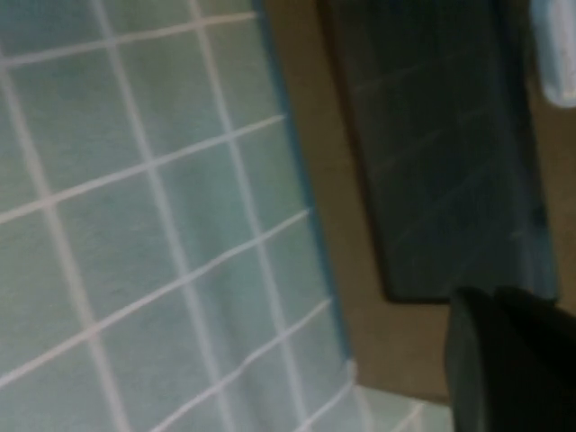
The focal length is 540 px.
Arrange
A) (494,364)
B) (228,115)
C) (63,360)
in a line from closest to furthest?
(494,364), (63,360), (228,115)

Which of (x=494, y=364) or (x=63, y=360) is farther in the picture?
(x=63, y=360)

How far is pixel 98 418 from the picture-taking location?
0.661ft

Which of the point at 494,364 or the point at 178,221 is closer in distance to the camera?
the point at 494,364

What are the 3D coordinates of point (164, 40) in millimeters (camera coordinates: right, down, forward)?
(-49, -77, 230)

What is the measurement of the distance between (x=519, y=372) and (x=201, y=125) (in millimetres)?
186

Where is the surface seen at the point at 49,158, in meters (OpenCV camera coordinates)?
(-0.082, -0.023, 0.196)

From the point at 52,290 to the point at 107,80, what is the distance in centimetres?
8.3

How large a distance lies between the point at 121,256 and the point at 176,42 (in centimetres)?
9.5

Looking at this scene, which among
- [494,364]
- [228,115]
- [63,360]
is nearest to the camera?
[494,364]

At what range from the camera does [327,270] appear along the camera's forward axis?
0.290 m

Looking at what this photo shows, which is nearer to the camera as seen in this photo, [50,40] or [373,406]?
[50,40]

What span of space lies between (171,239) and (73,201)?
0.141 ft

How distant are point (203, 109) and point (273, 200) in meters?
0.055

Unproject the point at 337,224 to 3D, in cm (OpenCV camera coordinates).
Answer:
(2.9, 0.1, 27.4)

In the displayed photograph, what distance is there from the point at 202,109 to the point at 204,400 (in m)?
0.127

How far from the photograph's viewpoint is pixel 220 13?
0.251 meters

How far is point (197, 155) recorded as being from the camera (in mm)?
238

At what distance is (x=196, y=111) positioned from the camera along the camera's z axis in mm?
239

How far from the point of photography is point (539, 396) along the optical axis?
2.87 inches

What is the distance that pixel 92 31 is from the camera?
0.210 m

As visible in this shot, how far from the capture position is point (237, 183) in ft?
0.825

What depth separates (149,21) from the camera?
0.226 meters
